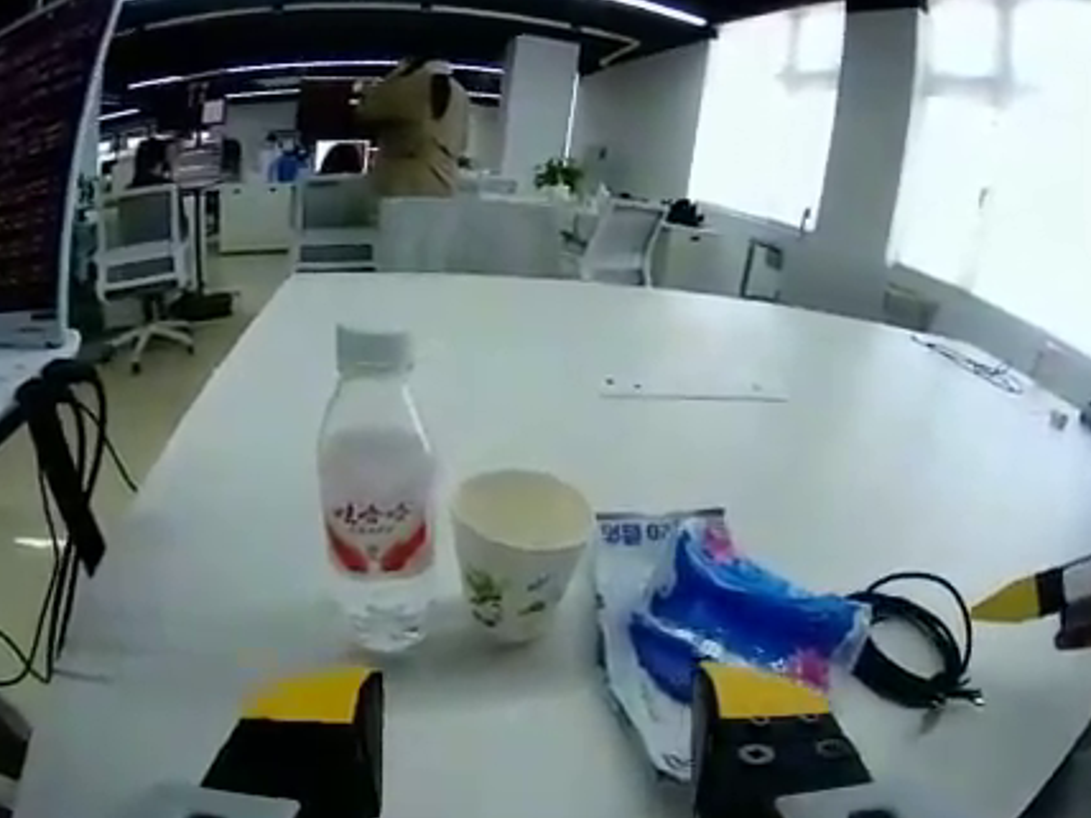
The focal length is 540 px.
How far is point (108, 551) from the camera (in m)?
0.288
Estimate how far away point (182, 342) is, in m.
2.524
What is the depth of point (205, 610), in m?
0.270
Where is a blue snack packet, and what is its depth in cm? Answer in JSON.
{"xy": [717, 628], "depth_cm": 28.9}
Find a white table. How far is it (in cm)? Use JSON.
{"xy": [806, 431], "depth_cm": 60.5}
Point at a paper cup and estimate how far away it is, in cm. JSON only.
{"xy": [523, 551], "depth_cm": 24.7}
